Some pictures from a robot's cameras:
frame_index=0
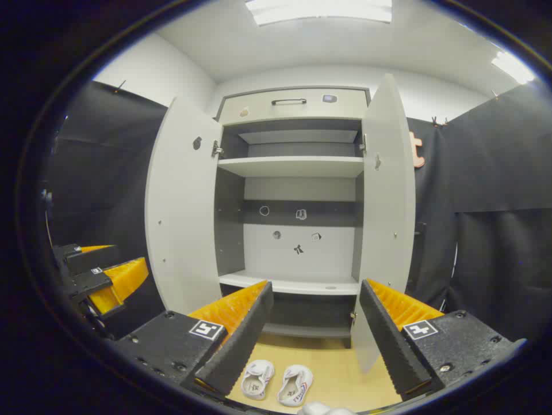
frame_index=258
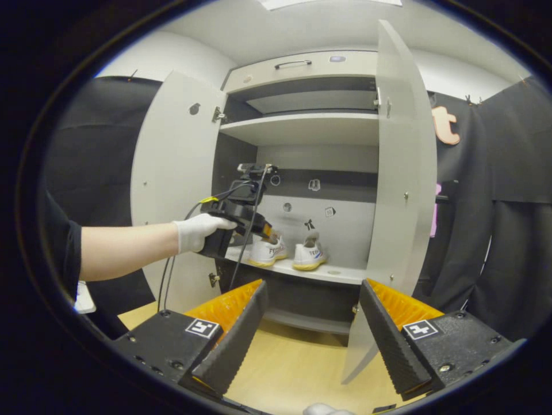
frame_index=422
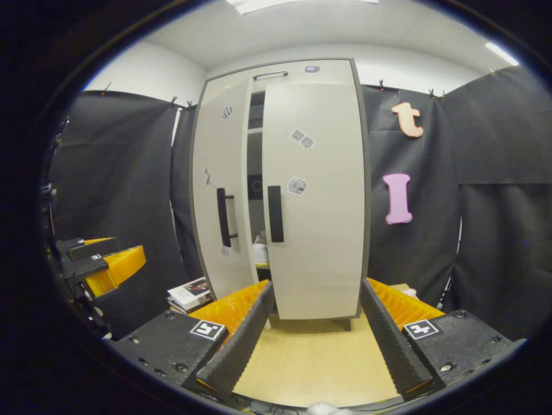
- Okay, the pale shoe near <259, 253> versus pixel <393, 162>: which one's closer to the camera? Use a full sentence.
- Weighing the pale shoe near <259, 253> against pixel <393, 162> for camera distance, the nearer is the pale shoe near <259, 253>.
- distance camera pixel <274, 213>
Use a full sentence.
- In this image, the depth of pixel <274, 213> is roughly 429 millimeters.
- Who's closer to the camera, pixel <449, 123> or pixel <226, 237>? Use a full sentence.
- Looking at pixel <449, 123> and pixel <226, 237>, the camera sits closer to pixel <226, 237>.
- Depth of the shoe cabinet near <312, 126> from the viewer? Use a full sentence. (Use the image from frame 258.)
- The distance between the lens and the shoe cabinet near <312, 126> is 477 millimeters.
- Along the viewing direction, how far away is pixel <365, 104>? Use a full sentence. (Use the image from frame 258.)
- Pixel <365, 104> appears at a camera distance of 508 millimeters.
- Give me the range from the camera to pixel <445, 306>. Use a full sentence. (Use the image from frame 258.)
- Pixel <445, 306> sits 601 millimeters from the camera.
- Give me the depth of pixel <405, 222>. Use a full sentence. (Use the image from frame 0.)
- Pixel <405, 222> lies at roughly 217 millimeters from the camera.
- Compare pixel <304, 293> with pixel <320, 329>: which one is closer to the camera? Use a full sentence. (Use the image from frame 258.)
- Between pixel <304, 293> and pixel <320, 329>, the one that comes first in depth is pixel <320, 329>.
